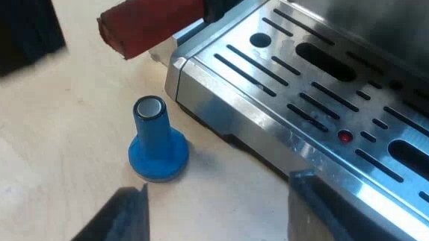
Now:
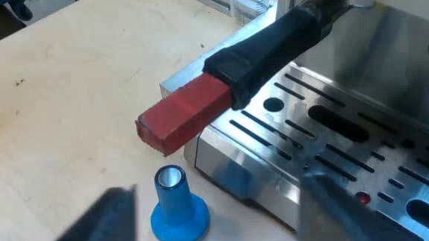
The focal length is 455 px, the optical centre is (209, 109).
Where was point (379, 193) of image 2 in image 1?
[362, 132]
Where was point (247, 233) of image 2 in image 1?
[226, 168]
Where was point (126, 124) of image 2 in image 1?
[106, 56]
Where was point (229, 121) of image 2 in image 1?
[214, 55]
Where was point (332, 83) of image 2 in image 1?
[322, 20]
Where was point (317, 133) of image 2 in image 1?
[303, 71]
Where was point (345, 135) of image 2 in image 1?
[332, 74]
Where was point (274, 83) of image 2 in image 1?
[263, 18]
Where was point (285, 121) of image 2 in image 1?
[272, 57]
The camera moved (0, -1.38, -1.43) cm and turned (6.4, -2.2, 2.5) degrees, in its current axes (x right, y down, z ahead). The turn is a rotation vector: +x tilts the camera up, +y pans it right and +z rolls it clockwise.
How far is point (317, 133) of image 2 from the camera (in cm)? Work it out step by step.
Match in image 1: (303, 71)
Lens distortion: small
With the camera's turn undone = (303, 71) rotated by (-6.4, 2.2, -2.5) degrees = (320, 117)
Disparity in y = 117 - 133 = -16 px
Pixels from centre = 117 - 109 = 8 px
Depth = (focal length * move down - pixels from centre * move ahead) / disparity = (455 * (-1.38) - 8 * (-1.43)) / (-16) = (-627.9 - (-11.44)) / (-16) = -616.46 / (-16) = 38.5 cm
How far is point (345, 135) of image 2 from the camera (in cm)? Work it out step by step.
Match in image 1: (332, 74)
Lens distortion: small
With the camera's turn undone = (332, 74) rotated by (-6.4, 2.2, -2.5) degrees = (350, 119)
Disparity in y = 119 - 135 = -16 px
Pixels from centre = 119 - 109 = 10 px
Depth = (focal length * move down - pixels from centre * move ahead) / disparity = (455 * (-1.38) - 10 * (-1.43)) / (-16) = (-627.9 - (-14.3)) / (-16) = -613.6 / (-16) = 38.4 cm
